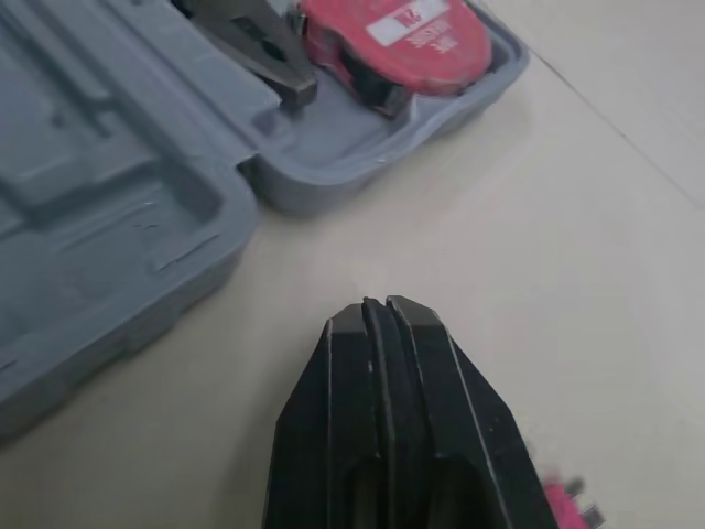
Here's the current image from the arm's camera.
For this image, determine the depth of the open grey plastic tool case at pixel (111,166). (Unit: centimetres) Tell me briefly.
It's about 10.1cm away.
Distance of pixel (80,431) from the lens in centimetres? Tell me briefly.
I'd say 8.6cm.
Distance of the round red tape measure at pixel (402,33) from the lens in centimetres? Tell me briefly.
Roughly 14.6cm.
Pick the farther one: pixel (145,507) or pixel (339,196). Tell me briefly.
That would be pixel (339,196).
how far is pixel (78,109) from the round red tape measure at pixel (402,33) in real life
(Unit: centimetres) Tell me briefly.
About 10.2cm apart.
